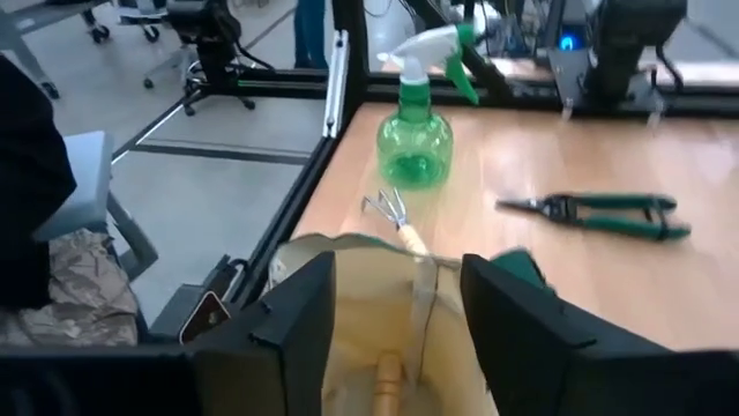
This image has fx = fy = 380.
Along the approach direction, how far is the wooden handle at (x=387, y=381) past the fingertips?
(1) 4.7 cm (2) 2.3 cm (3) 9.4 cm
3
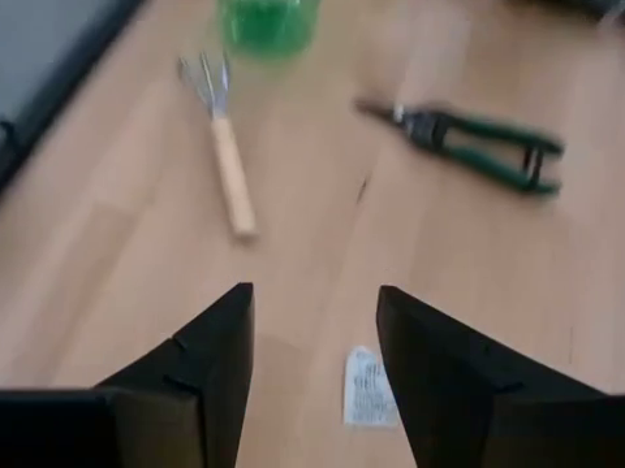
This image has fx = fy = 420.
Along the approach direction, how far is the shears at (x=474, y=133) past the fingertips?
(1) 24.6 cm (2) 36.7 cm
1
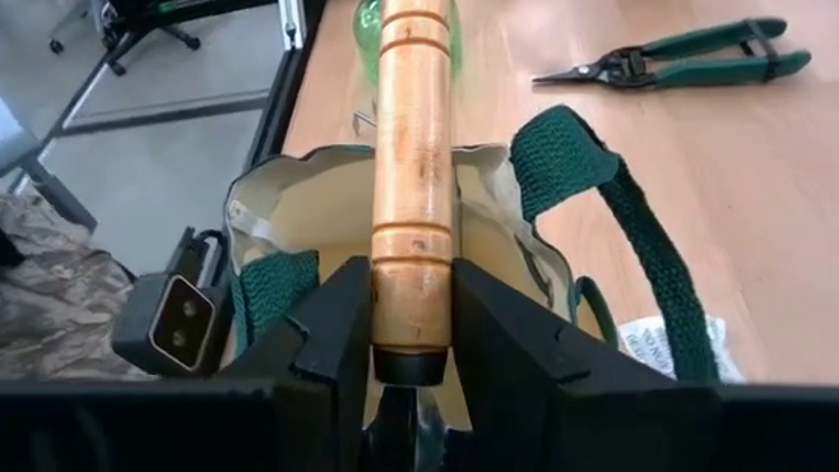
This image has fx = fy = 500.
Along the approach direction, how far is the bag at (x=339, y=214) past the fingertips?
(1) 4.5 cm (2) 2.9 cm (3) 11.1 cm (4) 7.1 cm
4
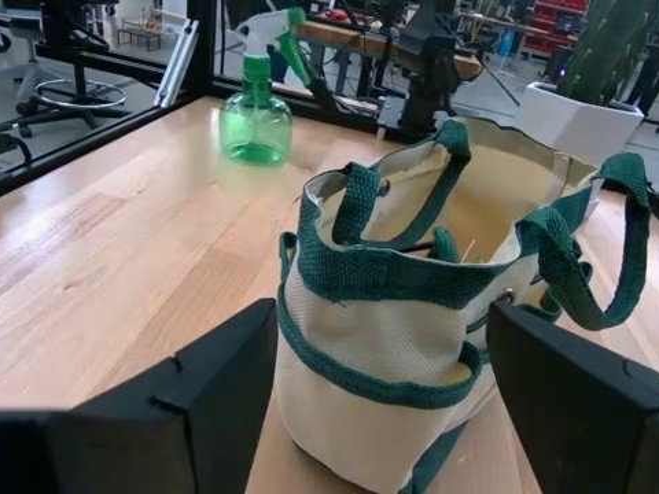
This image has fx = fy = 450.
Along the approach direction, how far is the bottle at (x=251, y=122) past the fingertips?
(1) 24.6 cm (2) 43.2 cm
2
